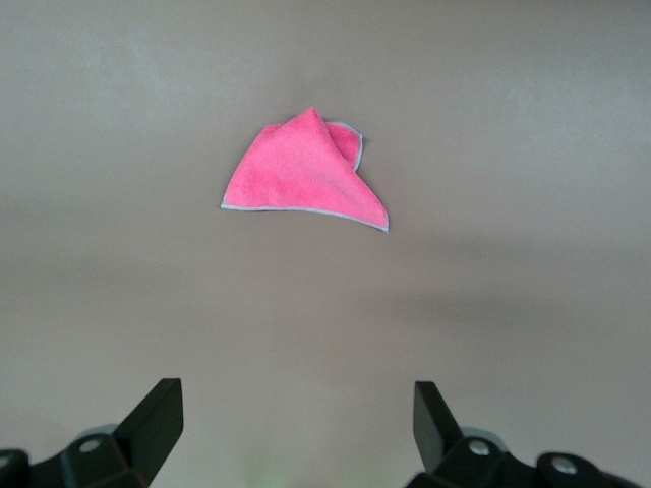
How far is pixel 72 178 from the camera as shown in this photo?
0.53m

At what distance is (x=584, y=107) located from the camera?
19.87 inches

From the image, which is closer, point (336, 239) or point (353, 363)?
point (336, 239)

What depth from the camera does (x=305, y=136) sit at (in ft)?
1.56

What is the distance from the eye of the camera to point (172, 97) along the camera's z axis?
0.50 m

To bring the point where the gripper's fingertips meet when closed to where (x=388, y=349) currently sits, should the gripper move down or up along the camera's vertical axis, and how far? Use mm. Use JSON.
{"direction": "down", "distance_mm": 97}

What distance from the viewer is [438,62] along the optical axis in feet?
1.61

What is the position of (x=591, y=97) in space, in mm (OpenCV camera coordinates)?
(339, -191, 501)

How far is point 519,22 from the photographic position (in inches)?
18.87

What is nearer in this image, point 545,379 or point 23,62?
point 23,62

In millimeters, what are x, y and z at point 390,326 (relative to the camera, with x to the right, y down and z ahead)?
(92, 121, 585)

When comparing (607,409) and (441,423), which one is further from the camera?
(607,409)

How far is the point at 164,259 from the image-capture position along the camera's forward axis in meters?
0.56

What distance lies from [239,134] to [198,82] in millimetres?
80

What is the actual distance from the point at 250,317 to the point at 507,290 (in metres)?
0.38

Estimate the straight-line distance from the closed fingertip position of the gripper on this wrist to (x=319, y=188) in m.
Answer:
0.38

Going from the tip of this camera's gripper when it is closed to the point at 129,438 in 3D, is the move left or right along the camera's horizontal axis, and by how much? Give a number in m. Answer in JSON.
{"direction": "left", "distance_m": 0.046}

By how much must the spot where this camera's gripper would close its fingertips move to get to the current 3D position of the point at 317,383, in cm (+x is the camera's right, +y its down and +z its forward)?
(-0.5, 15.5, 44.6)

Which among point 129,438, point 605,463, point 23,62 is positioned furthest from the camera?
point 605,463

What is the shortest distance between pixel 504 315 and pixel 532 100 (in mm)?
302

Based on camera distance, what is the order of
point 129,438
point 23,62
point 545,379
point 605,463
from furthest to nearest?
point 605,463, point 545,379, point 23,62, point 129,438

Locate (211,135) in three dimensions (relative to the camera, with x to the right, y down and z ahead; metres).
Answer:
(-0.154, -0.144, 0.515)

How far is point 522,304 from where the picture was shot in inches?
22.67

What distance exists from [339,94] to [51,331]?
545 mm

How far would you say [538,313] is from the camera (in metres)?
0.58

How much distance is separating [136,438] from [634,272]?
67.1 cm

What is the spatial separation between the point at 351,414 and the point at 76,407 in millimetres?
437
